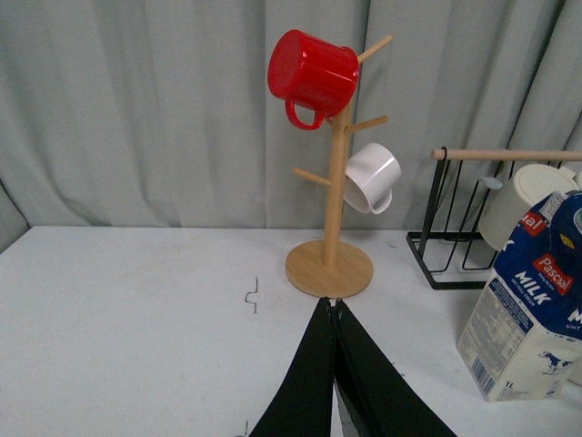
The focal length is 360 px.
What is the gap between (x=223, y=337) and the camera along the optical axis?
419 millimetres

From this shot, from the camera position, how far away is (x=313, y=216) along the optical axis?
60.5 centimetres

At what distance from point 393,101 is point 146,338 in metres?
0.424

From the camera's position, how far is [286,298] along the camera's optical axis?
0.479 meters

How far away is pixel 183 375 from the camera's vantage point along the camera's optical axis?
0.374m

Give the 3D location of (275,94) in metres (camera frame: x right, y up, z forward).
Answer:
(-0.015, 0.131, 0.366)

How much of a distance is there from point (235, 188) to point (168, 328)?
0.230 m

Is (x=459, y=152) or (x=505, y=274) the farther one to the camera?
(x=459, y=152)

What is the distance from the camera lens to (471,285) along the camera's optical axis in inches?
19.72

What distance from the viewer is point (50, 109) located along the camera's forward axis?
48.9 centimetres

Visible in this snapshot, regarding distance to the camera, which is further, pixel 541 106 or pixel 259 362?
pixel 541 106

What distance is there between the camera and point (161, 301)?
0.467m

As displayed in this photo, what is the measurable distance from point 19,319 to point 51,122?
0.264 meters

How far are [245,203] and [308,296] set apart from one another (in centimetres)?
18.9

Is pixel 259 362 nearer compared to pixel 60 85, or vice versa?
pixel 259 362

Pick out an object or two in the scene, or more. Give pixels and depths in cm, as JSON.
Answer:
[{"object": "milk", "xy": [532, 299], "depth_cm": 31.3}]

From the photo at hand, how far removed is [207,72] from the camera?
458 mm

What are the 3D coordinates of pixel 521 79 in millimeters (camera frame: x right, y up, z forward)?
(310, 194, 483)
